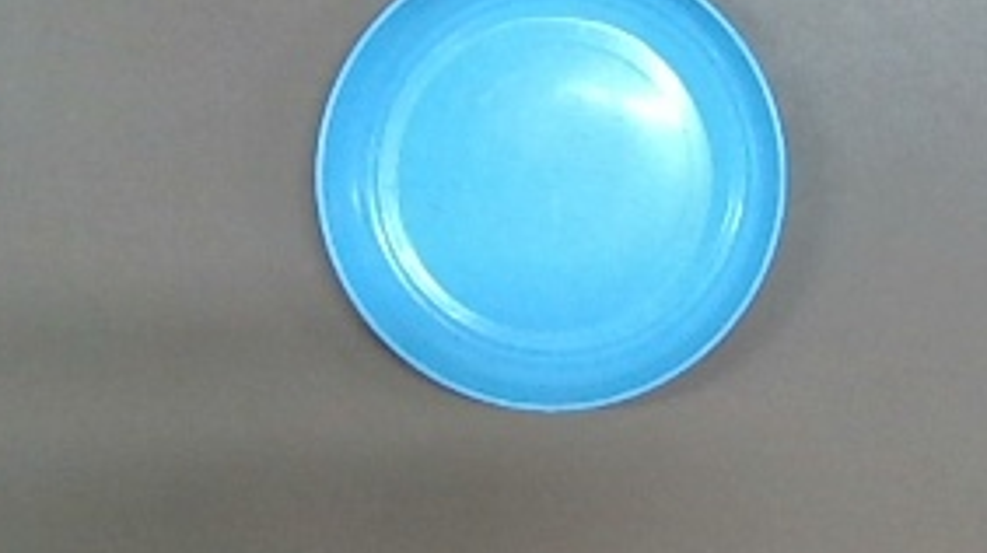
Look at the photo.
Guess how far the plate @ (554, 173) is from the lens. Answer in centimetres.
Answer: 58.0 centimetres
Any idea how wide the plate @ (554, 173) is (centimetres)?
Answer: 19.8 centimetres
